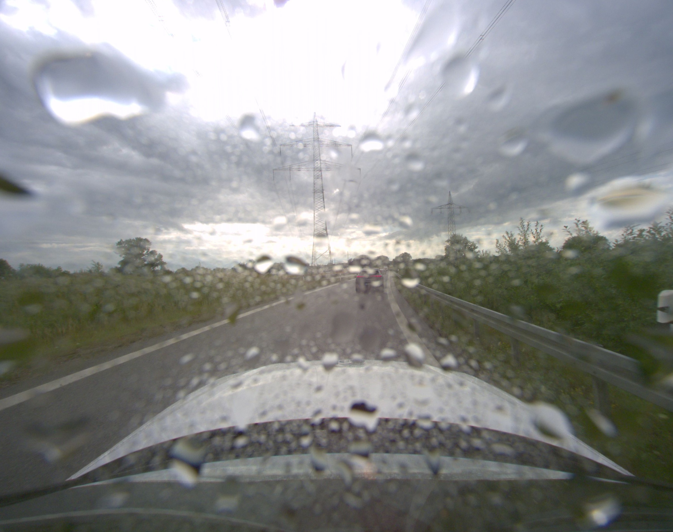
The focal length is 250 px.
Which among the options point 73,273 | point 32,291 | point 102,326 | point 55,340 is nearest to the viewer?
point 55,340

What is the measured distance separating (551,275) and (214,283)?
1749cm

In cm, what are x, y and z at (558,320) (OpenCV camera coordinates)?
(493, 125, 571)

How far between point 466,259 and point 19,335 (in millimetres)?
23461

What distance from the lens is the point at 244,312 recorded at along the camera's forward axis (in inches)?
343

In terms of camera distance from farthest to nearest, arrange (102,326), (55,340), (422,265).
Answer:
(422,265) → (102,326) → (55,340)

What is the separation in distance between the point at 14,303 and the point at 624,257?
52.1 ft

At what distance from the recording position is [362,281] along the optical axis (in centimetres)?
1490

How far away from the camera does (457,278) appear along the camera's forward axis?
16064mm

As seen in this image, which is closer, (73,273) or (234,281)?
(73,273)

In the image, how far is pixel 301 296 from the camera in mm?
14221

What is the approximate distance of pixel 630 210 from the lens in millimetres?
3905

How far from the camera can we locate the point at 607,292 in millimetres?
4996

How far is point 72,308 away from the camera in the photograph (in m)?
7.77

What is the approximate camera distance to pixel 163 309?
428 inches

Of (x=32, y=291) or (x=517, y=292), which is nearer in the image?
(x=517, y=292)

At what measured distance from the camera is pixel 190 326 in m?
6.89

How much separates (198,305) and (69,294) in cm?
438

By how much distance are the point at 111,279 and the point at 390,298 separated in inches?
530

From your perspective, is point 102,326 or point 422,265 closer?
point 102,326

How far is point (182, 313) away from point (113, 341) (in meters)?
4.88

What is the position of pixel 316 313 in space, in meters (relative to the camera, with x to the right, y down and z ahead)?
(-0.81, 1.60, 8.34)

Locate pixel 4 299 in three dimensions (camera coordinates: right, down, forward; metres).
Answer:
(-10.07, 1.03, 7.52)
